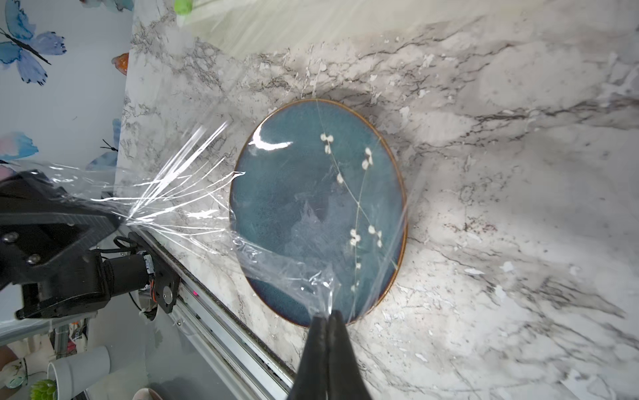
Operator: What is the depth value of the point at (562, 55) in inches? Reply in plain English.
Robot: Estimated at 6.0 inches.
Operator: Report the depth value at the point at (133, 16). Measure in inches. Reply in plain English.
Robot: 21.1 inches.
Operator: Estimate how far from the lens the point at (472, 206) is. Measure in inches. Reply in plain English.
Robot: Depth: 7.0 inches.
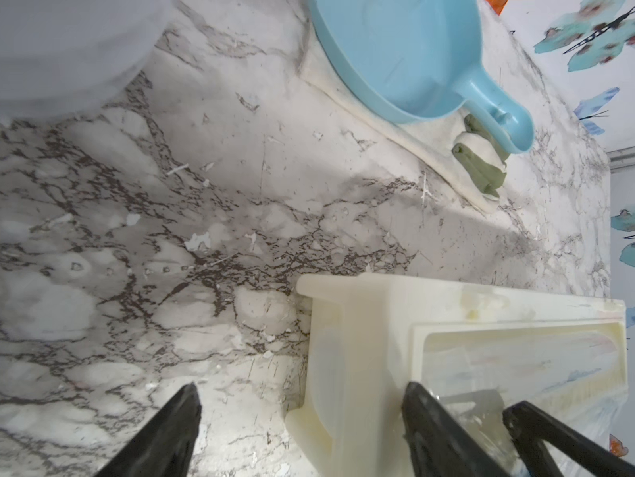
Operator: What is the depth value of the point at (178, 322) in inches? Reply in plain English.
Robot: Estimated at 4.9 inches.
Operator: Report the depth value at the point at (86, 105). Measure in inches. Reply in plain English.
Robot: 4.2 inches.
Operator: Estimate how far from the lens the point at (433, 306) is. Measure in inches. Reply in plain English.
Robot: Depth: 3.9 inches.
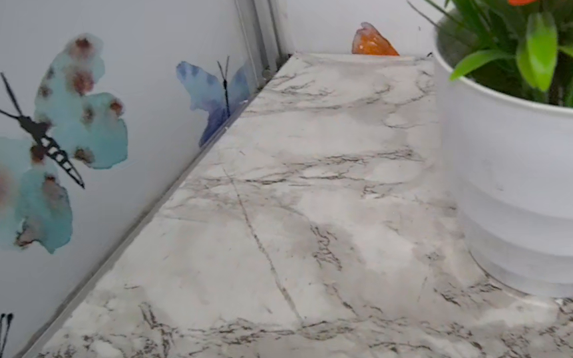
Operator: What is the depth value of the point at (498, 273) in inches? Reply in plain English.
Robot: Estimated at 8.3 inches.
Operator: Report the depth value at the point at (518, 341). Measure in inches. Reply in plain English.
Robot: 7.8 inches.
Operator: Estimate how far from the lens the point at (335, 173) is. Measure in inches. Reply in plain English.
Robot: Depth: 12.8 inches.
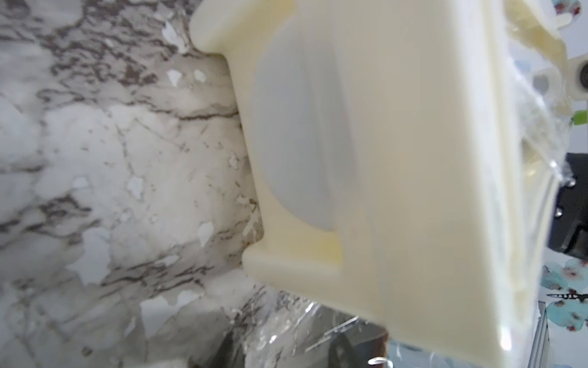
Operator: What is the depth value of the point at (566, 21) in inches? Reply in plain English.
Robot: Estimated at 20.8 inches.
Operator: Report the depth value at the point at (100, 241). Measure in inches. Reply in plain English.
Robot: 2.8 inches.
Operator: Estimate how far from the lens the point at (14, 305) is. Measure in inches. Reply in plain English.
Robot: Depth: 2.4 inches.
